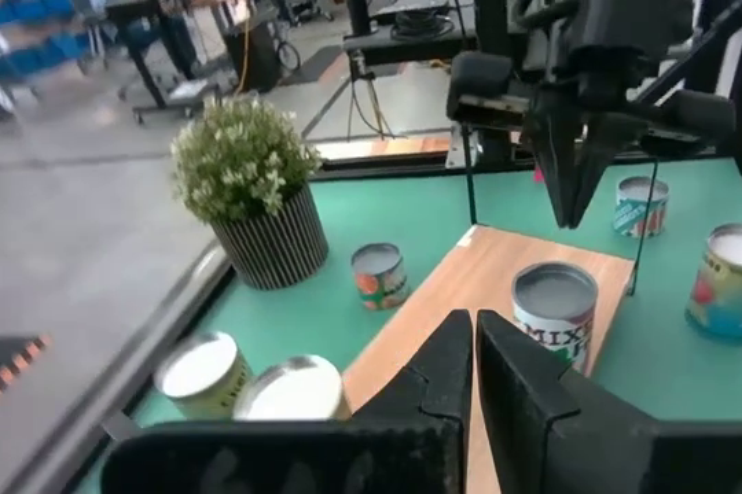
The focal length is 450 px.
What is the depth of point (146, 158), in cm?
353.5
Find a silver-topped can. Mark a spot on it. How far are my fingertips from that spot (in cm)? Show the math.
Where the fingertips would meet: pixel (473, 329), depth ≈ 11.0 cm
Silver-topped can: pixel (631, 221), depth ≈ 56.6 cm
Forward = object depth - fingertip depth = 56.6 - 11.0 = 45.6 cm
Right of the fingertips ≈ 24.3 cm
Down from the fingertips ≈ -5.7 cm
Distance = sqrt(forward^2 + right^2 + down^2) = sqrt(45.6^2 + 24.3^2 + (-5.7)^2) = 52.0 cm
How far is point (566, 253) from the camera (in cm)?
50.2
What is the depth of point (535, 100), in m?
0.29
